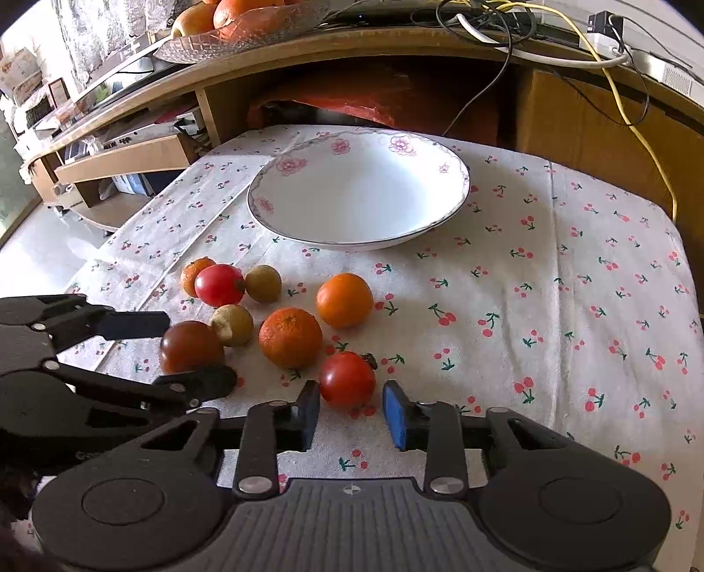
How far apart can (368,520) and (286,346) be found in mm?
131

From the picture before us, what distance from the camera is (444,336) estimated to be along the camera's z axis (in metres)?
0.19

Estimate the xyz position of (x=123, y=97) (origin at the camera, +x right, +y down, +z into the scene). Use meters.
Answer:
(-0.523, -0.482, 0.478)

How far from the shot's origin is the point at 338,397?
0.16m

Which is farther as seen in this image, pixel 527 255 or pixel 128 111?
pixel 128 111

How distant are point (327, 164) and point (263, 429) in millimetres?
288

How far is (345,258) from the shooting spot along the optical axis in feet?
0.79

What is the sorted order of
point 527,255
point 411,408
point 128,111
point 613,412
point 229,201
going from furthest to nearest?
point 128,111 → point 229,201 → point 527,255 → point 613,412 → point 411,408

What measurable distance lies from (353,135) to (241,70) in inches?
6.87

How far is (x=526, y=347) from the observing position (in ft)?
0.57

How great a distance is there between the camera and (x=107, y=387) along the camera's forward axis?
0.10 meters

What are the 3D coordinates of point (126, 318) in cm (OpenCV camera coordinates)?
(-14.5, 0.6, 17.1)

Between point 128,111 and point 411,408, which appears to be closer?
point 411,408

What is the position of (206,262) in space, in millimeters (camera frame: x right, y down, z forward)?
(-108, -35, 219)

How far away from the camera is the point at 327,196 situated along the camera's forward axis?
28.1 centimetres

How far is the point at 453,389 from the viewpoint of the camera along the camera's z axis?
0.547 feet

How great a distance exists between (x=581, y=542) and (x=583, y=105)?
1.164 feet

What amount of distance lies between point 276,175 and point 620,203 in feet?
1.12

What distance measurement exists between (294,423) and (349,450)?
7.2 centimetres

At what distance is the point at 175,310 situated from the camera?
22.4 cm

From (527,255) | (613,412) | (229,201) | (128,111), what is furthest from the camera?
(128,111)

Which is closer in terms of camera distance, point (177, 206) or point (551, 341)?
point (551, 341)

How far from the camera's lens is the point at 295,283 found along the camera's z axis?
0.23 metres
